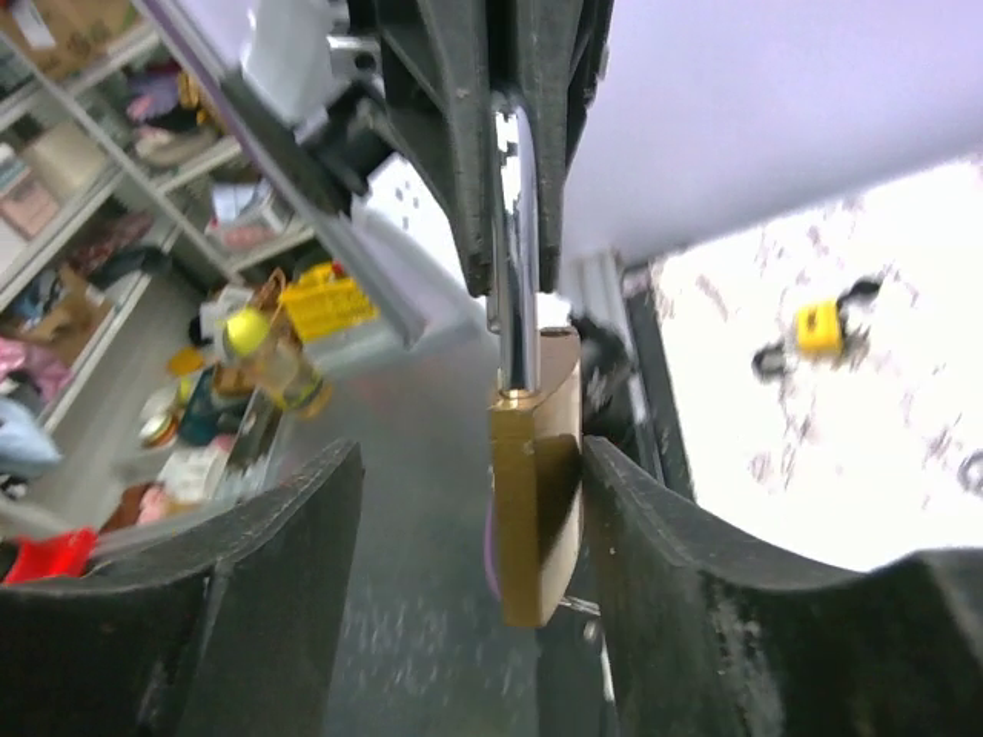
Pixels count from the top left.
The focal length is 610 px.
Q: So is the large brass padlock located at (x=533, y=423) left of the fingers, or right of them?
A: right
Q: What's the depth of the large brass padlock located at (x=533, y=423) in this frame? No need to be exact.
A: 5 in
